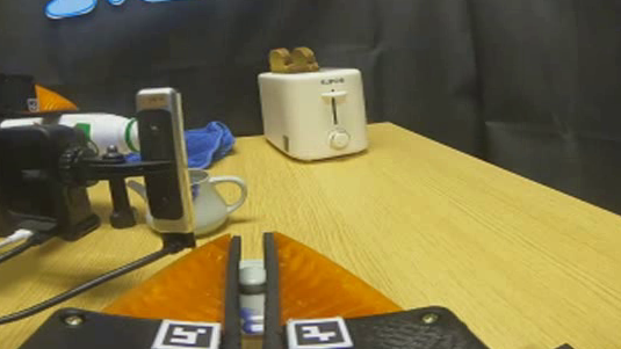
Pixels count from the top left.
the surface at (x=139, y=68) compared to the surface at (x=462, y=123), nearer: The surface at (x=139, y=68)
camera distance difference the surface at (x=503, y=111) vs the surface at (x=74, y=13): 5.0 in
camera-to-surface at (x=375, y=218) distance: 14.1 in
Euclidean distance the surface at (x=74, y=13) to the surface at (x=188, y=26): 9.3 in
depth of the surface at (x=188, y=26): 25.7 in
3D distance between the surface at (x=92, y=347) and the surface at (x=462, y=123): 32.3 in
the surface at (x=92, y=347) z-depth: 2.4 in
